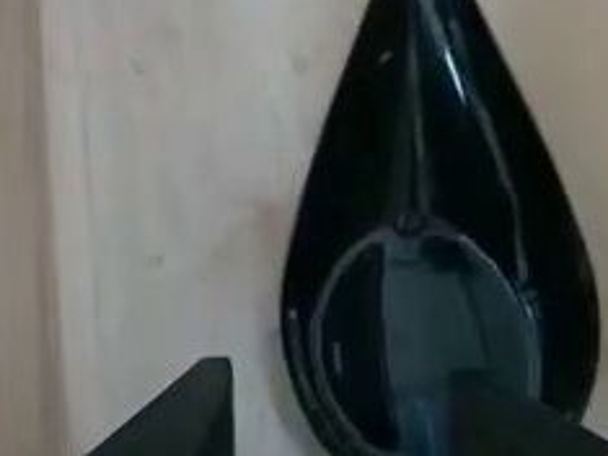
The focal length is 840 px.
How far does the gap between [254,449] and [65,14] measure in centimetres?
8.2

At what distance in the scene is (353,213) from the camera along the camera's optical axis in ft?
0.419

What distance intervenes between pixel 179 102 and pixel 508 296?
2.53 inches

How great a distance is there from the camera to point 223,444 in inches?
3.47

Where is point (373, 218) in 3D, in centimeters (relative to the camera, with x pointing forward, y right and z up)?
(12.7, 1.0, 0.1)

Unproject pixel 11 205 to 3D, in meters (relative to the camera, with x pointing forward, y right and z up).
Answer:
(0.134, -0.047, 0.004)

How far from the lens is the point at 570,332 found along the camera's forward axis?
0.421 ft

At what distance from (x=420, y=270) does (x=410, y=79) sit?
0.029m

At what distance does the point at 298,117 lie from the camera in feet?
0.488

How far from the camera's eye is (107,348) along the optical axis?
129 millimetres

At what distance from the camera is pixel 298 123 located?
5.84 inches

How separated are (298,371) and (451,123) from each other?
44 millimetres

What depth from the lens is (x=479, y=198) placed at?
0.127m

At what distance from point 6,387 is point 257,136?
0.058 meters

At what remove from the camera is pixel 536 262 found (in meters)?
0.128

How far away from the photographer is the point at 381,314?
0.124 m

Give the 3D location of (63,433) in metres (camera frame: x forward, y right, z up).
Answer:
(0.124, -0.036, -0.031)

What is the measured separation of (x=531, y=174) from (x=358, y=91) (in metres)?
0.030
